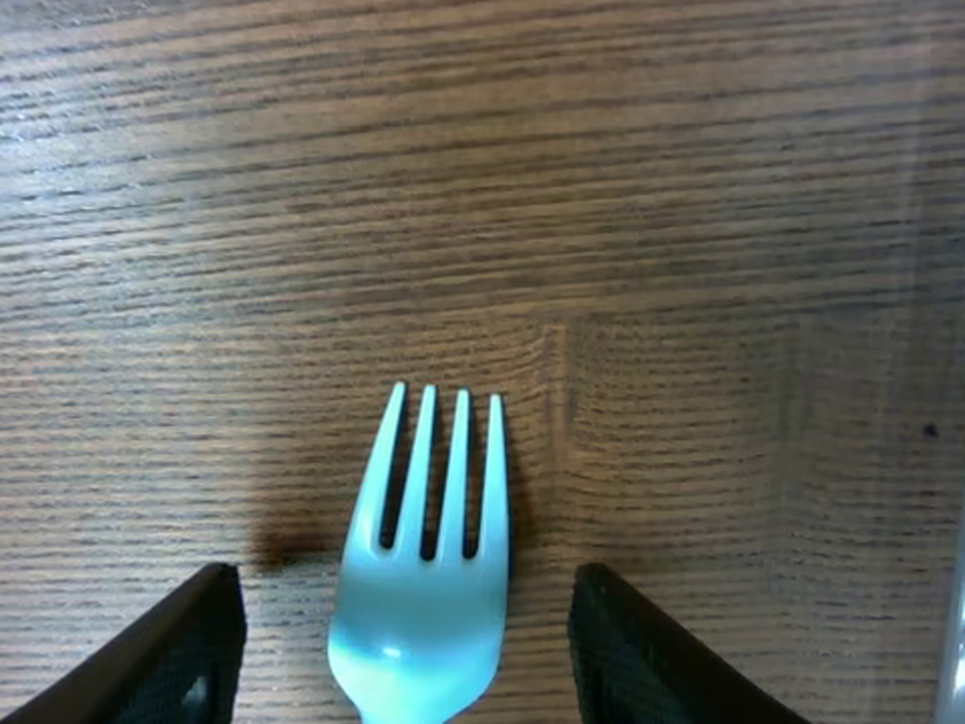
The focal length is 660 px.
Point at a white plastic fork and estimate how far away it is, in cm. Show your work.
Pixel: (419, 620)
Edges: (344, 547), (507, 568)
Size in pixels = sqrt((507 - 344)^2 + (568 - 547)^2) = 164 px
Physical size ≈ 2.5 cm
Depth = focal length * physical size / size in pixels = 660 * 2.5 / 164 = 10.1 cm
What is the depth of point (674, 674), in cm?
6.2
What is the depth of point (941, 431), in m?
0.101
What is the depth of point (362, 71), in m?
0.091
